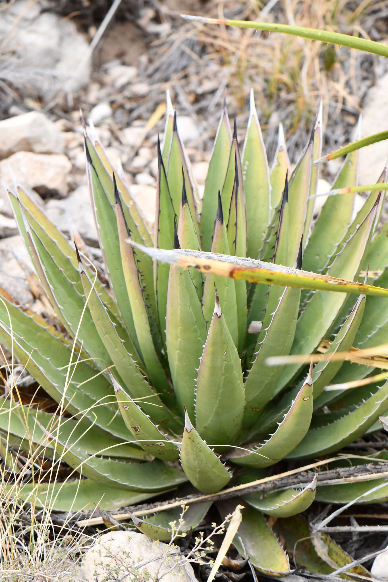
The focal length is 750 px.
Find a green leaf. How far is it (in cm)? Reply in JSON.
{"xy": [140, 311], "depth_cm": 92.1}
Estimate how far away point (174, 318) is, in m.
0.878
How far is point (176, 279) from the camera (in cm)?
84.3
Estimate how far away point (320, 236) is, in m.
1.040
